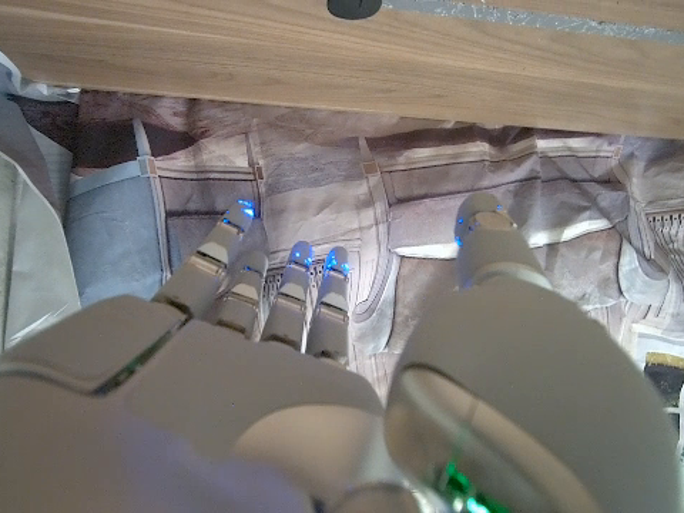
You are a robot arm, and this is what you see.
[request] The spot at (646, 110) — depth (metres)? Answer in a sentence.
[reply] Relative to the camera, the spot at (646, 110) sits at a depth of 0.592m.
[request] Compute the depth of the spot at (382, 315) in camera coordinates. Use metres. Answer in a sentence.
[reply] The camera is separated from the spot at (382, 315) by 0.597m.
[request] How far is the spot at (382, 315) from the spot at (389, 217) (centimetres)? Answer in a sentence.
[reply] As the crow flies, the spot at (382, 315) to the spot at (389, 217) is 17.3cm.
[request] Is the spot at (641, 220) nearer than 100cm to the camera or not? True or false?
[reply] true
